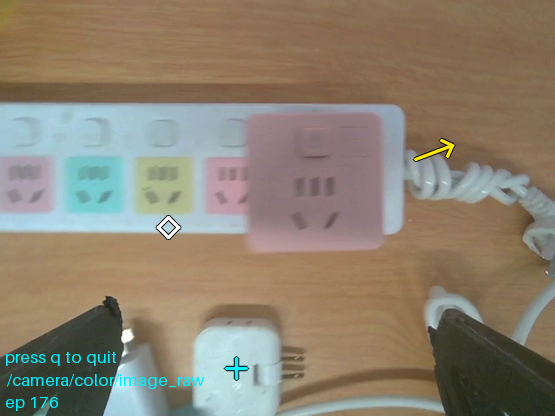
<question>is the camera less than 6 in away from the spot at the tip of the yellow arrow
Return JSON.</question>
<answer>{"result": false}</answer>
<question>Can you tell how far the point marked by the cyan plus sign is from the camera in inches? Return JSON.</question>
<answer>{"result_in": 8.6}</answer>
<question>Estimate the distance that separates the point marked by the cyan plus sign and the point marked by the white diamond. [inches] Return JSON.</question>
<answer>{"result_in": 4.0}</answer>
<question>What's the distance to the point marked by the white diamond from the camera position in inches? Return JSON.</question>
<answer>{"result_in": 8.0}</answer>
